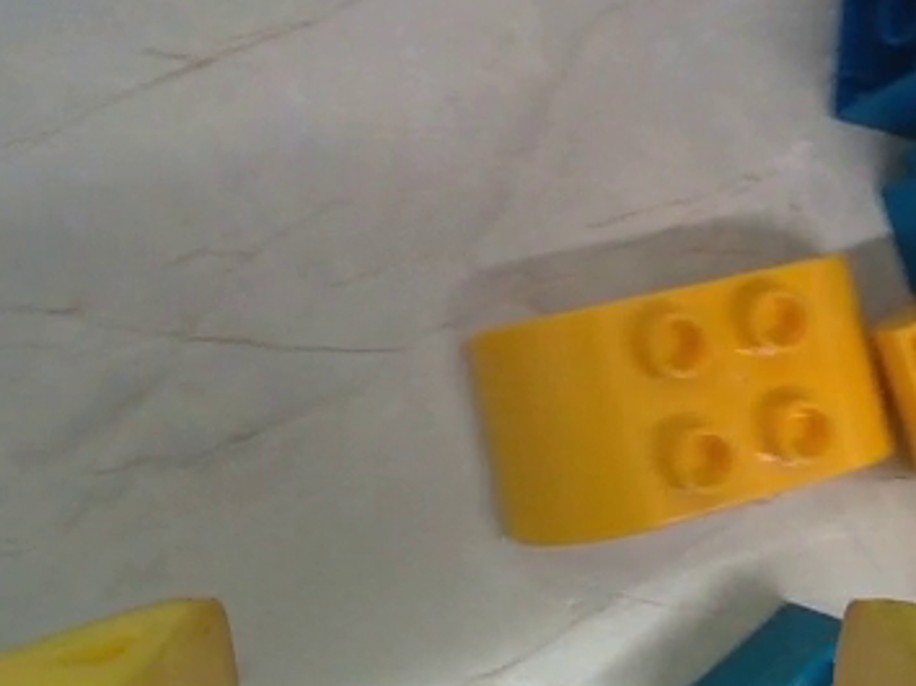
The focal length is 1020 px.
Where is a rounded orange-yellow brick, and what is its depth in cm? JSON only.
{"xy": [674, 399], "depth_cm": 14.1}
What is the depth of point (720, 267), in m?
0.17
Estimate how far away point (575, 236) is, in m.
0.16
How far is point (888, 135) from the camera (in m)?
0.18
